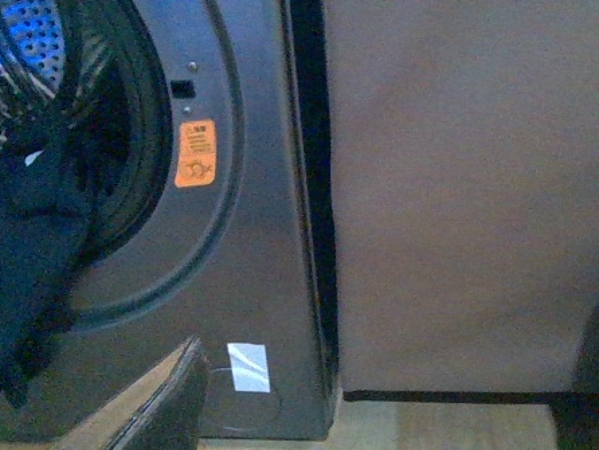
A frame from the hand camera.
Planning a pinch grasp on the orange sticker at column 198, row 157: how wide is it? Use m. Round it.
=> 0.03 m
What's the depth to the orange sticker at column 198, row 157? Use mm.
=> 402 mm
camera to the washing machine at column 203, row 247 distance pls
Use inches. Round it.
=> 18 in
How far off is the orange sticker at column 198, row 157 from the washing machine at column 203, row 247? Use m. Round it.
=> 0.08 m
